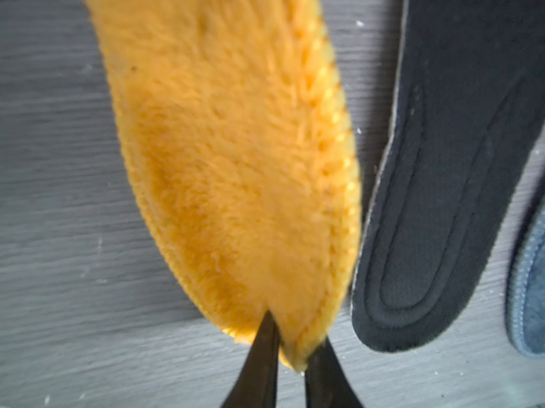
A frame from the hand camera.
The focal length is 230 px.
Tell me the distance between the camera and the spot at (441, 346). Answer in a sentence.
The picture puts the spot at (441, 346) at a depth of 0.135m.
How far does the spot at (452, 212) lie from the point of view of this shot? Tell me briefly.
The spot at (452, 212) appears at a camera distance of 0.092m.
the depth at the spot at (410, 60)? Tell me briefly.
The spot at (410, 60) appears at a camera distance of 0.068m.
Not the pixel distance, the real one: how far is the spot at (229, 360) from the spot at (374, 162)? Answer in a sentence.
From the spot at (229, 360) to the spot at (374, 162) it is 0.109m.
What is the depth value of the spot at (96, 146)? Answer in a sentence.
Relative to the camera, the spot at (96, 146) sits at a depth of 0.075m.
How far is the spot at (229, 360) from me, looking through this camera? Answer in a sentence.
By my estimate, the spot at (229, 360) is 0.114m from the camera.
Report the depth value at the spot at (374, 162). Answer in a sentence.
The picture puts the spot at (374, 162) at a depth of 0.086m.
